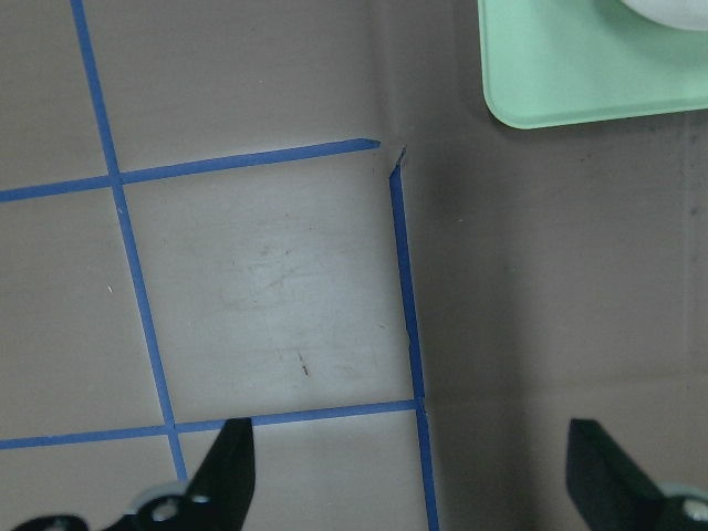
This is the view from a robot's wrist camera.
Estimate depth: the spot at pixel <487, 120>. [inches] Use a full sentence.
Measured from the camera, the spot at pixel <487, 120> is 16.8 inches away.

please estimate depth for the spot at pixel <498, 425>
[inches] Use a full sentence.
Seen from the camera, the spot at pixel <498, 425> lies at a depth of 18.8 inches.

What is the depth value of the spot at pixel <166, 305> in inches? Use a full sentence.
Seen from the camera, the spot at pixel <166, 305> lies at a depth of 18.5 inches.

How much distance lies between the spot at pixel <356, 402> and the spot at pixel <498, 425>, point to point in inches? Use a full sentence.
The vector from the spot at pixel <356, 402> to the spot at pixel <498, 425> has a length of 5.3 inches.

Range to the spot at pixel <562, 483> in inches? Use a full sentence.
The z-distance from the camera to the spot at pixel <562, 483> is 19.2 inches.

Quick check: how far is the spot at pixel <113, 447> from the spot at pixel <562, 483> in inches? Use a full sentence.
A string stretched from the spot at pixel <113, 447> to the spot at pixel <562, 483> would measure 17.1 inches.

From the camera, how far is the spot at pixel <113, 447> in inches? Use a full sentence.
Measured from the camera, the spot at pixel <113, 447> is 19.7 inches away.

